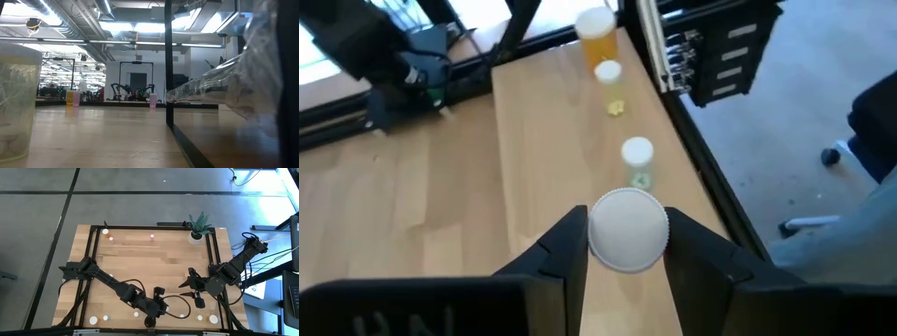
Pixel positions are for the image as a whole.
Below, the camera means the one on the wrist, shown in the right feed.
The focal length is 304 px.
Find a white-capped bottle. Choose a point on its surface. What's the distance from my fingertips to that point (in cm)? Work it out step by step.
Where the fingertips would meet: pixel (628, 223), depth ≈ 11.0 cm
White-capped bottle: pixel (628, 229), depth ≈ 9.7 cm
Ahead = object depth − fingertip depth = 9.7 − 11.0 = -1.3 cm
Right of the fingertips ≈ -0.1 cm
Down from the fingertips ≈ -0.1 cm
Straight-line distance = √(ahead² + right² + down²) = √((-1.3)² + (-0.1)² + (-0.1)²) = 1.3 cm
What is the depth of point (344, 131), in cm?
46.3
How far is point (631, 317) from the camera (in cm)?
24.7
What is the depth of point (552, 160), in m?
0.34
